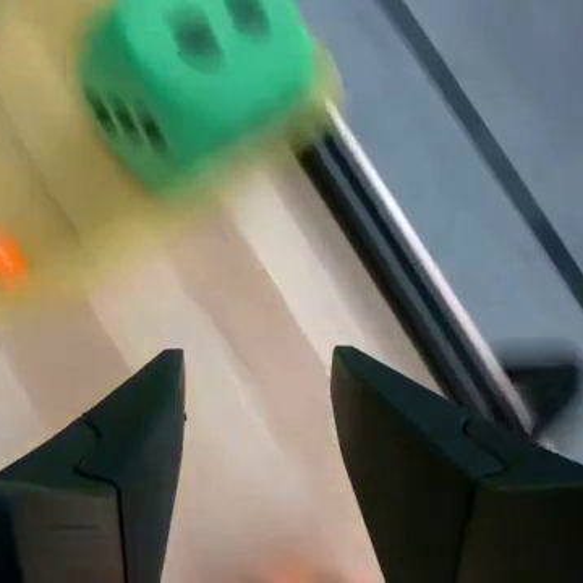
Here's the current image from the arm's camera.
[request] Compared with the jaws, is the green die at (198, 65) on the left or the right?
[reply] My answer: left.
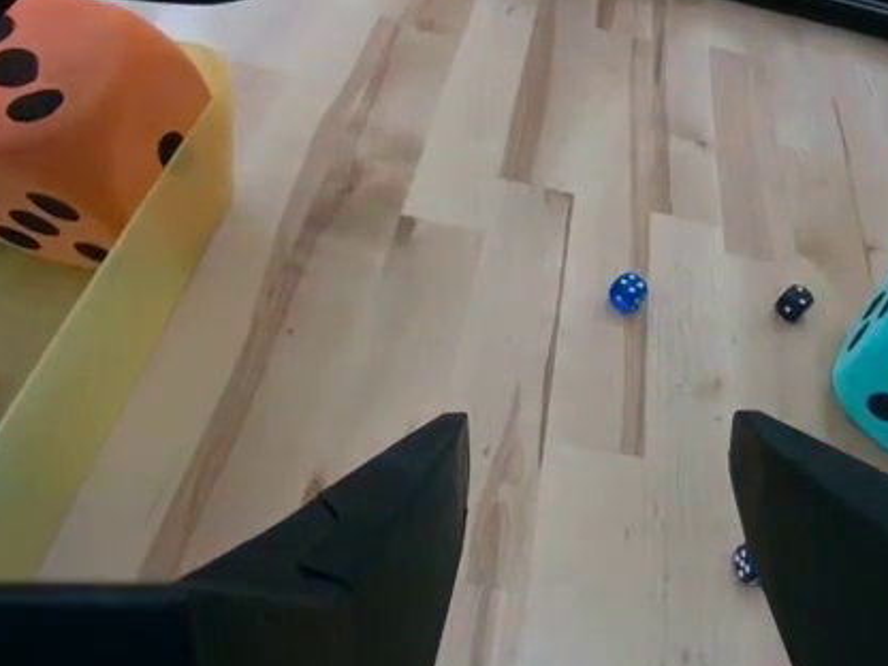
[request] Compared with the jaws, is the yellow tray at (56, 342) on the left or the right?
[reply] My answer: left.
